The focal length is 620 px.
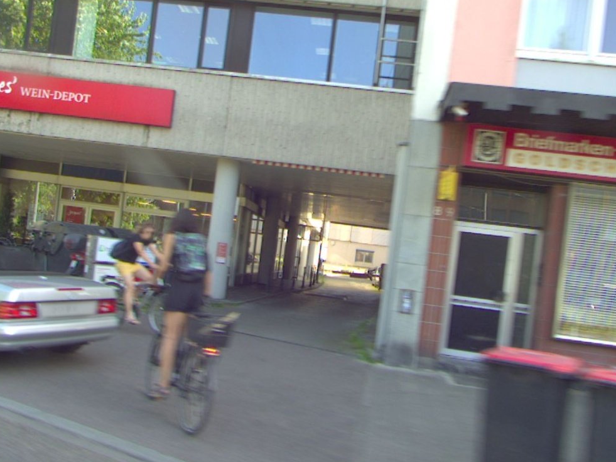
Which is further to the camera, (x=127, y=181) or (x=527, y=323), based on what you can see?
(x=127, y=181)

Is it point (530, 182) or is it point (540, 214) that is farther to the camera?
point (540, 214)

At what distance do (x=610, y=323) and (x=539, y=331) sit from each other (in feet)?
3.91

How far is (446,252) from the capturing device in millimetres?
9252

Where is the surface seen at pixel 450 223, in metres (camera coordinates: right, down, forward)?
(2.12, -0.10, 9.28)

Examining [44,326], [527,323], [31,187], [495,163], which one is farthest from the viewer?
[31,187]

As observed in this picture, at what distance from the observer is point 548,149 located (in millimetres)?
9045

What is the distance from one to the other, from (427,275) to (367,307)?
11565mm

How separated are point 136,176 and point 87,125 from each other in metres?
6.15

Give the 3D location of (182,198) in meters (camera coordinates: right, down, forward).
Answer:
(-4.36, -1.10, 21.53)

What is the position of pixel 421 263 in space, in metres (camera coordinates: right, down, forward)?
(1.70, 0.47, 9.30)

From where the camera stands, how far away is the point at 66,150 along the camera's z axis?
18.1 m

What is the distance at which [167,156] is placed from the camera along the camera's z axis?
654 inches

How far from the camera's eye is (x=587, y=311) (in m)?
9.55

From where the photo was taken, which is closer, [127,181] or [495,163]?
[495,163]

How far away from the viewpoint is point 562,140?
903 cm

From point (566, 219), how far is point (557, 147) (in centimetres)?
102

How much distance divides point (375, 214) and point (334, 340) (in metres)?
15.4

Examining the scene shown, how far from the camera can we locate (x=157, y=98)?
15.5m

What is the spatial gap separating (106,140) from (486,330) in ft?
34.6

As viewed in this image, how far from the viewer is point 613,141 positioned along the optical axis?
8.97m

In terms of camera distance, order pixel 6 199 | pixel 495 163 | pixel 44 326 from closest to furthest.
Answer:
1. pixel 44 326
2. pixel 495 163
3. pixel 6 199

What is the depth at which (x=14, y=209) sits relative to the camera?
21525mm
